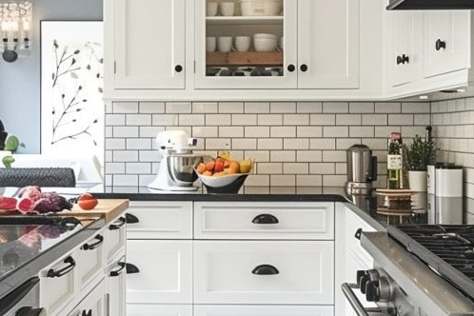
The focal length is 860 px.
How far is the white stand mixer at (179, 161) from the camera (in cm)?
425.4
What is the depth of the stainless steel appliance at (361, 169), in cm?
435.9
